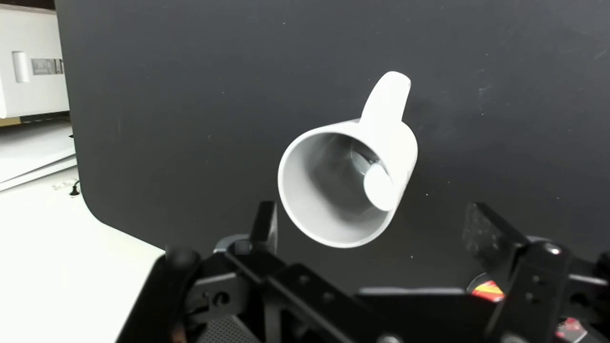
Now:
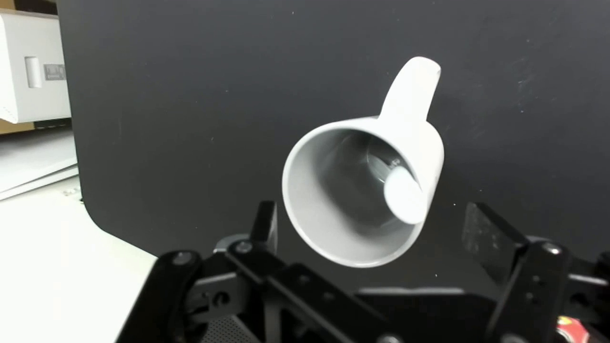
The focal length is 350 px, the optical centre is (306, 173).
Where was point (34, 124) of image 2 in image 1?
[20, 118]
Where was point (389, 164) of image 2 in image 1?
[368, 159]
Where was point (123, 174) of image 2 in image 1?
[123, 169]
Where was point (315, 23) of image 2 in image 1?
[304, 33]
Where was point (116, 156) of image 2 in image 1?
[115, 152]
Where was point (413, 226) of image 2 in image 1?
[387, 213]
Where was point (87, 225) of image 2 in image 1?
[79, 219]
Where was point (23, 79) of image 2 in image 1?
[10, 74]
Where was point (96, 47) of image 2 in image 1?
[95, 49]
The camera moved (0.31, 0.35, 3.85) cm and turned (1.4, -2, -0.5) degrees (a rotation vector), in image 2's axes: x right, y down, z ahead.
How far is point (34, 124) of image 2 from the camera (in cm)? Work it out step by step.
Match in image 1: (20, 118)
Lens distortion: small
With the camera's turn undone = (20, 118) rotated by (-1.4, 2, 0.5) degrees = (41, 126)
Parallax in x = 41 - 34 = 7 px, too small to triangulate
Estimated depth ≈ 158.9 cm
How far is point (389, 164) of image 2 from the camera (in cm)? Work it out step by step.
Match in image 1: (368, 159)
Lens distortion: small
With the camera's turn undone = (368, 159) rotated by (-1.4, 2, 0.5) degrees = (381, 168)
Parallax in x = 381 - 389 = -8 px, too small to triangulate
Estimated depth ≈ 29.9 cm
